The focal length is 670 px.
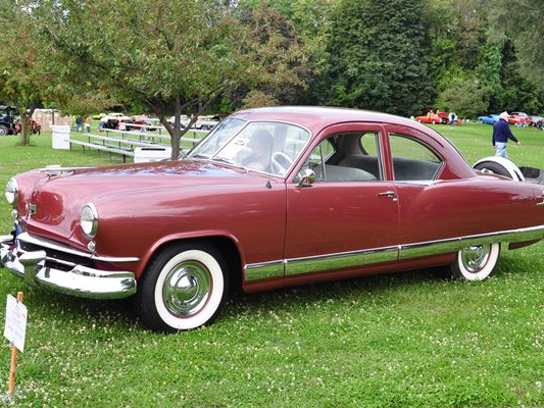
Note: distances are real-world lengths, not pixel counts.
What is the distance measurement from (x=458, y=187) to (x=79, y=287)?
3.74 metres

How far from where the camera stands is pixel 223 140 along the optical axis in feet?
20.9

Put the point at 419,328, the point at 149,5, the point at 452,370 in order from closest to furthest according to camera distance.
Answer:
1. the point at 452,370
2. the point at 419,328
3. the point at 149,5

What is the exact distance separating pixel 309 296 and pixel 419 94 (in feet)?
223

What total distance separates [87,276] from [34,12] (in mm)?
9565

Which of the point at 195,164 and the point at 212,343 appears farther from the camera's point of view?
the point at 195,164

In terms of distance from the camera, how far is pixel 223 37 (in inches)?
525

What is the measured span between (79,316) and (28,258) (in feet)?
2.32

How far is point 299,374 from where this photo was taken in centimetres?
442

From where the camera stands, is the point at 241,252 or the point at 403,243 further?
the point at 403,243

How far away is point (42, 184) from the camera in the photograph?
5456 millimetres

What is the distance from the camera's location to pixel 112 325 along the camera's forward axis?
520 centimetres

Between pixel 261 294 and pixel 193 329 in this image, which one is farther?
pixel 261 294

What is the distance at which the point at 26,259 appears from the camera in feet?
16.0

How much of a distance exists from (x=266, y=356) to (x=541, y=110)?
79182 millimetres

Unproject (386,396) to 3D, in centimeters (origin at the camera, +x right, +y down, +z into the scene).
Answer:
(70, 118, 411)

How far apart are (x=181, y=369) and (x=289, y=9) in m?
70.2

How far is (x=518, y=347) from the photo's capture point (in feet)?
16.7

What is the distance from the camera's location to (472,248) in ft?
22.7

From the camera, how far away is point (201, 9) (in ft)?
41.3

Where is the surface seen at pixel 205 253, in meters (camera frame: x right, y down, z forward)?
(-0.51, 0.38, 5.16)

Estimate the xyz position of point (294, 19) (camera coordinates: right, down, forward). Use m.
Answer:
(2.28, -18.72, 68.23)

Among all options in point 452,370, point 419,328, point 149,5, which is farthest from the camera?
point 149,5
